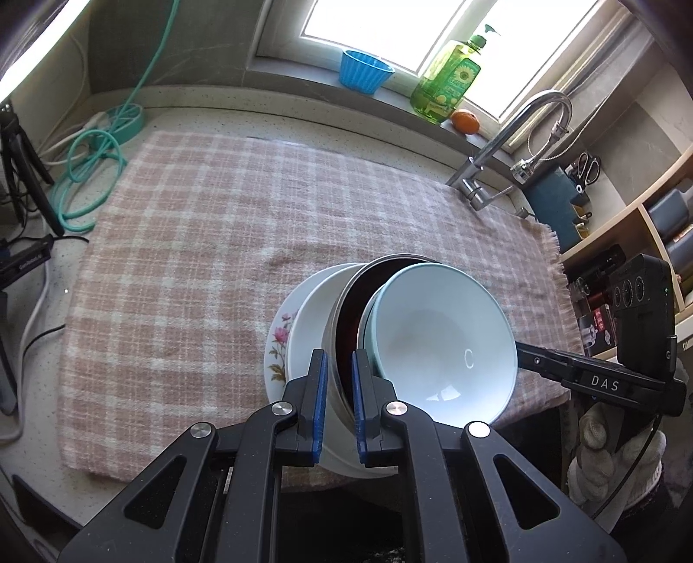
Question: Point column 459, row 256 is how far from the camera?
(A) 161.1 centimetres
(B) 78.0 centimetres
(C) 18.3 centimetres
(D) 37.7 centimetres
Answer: (D) 37.7 centimetres

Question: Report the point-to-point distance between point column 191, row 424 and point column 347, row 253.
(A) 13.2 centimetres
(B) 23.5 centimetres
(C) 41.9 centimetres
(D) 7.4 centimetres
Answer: (B) 23.5 centimetres

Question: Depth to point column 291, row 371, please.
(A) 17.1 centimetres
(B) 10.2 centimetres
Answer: (A) 17.1 centimetres

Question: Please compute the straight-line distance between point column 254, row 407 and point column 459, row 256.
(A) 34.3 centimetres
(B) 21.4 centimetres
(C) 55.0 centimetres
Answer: (A) 34.3 centimetres

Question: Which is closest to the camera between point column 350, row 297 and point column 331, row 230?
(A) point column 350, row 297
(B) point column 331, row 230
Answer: (A) point column 350, row 297

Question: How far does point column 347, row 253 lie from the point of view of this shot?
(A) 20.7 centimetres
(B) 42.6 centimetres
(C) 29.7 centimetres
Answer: (C) 29.7 centimetres

